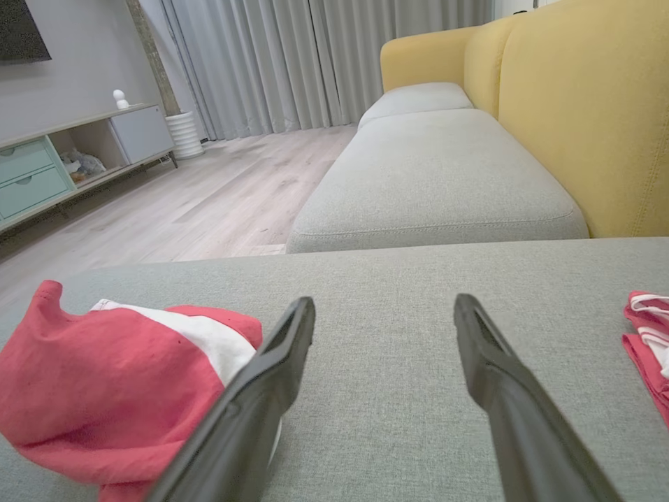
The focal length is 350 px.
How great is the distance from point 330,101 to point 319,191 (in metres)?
3.109

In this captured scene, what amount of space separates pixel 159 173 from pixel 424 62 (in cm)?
223.2

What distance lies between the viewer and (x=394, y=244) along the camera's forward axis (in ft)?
1.997

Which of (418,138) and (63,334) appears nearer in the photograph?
(63,334)

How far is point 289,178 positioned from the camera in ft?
7.324

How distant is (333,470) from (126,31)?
12.612ft

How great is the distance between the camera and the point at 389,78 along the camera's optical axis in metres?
2.788

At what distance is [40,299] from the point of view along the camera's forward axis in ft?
0.784

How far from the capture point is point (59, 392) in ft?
0.704

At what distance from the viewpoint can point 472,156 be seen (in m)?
0.796

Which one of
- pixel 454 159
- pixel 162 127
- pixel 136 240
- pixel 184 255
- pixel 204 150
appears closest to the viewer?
pixel 454 159

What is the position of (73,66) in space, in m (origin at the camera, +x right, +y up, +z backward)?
(-1.788, 1.266, -2.636)

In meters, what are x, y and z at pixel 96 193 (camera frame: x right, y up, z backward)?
(-1.743, 0.417, -2.778)

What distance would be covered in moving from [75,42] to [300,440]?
340.0 cm

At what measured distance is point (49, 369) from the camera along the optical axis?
0.216m

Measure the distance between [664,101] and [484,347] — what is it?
1.833ft

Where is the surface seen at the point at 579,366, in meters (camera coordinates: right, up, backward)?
(0.184, -0.086, -0.231)

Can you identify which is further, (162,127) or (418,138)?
(162,127)

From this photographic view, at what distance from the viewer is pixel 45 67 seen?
2.451 meters

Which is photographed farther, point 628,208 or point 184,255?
point 184,255

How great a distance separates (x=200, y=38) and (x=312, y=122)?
50.15 inches

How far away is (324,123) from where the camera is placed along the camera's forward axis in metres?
3.705

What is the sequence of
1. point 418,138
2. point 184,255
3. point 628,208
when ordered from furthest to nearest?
point 184,255
point 418,138
point 628,208
